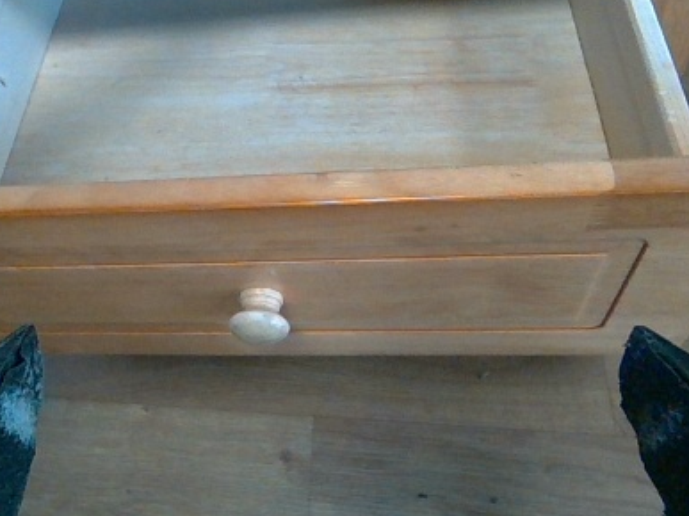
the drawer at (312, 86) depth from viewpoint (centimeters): 40.9
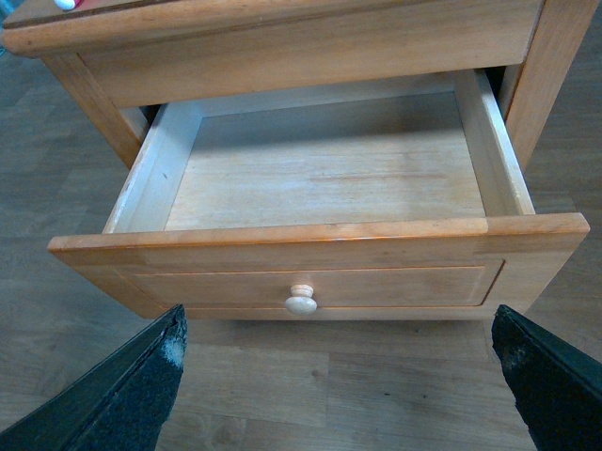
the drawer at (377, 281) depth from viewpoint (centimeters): 27.5
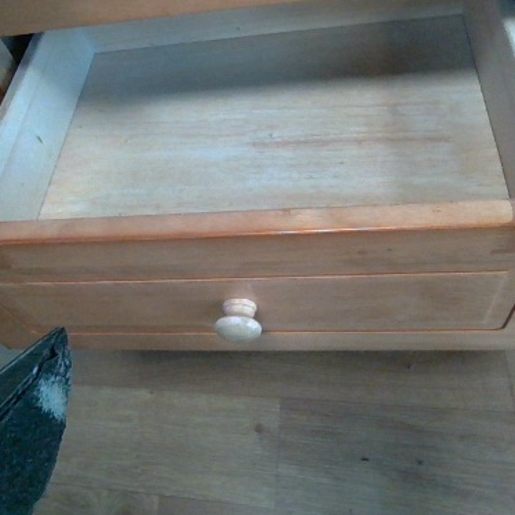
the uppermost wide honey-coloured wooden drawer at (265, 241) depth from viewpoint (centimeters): 24.1
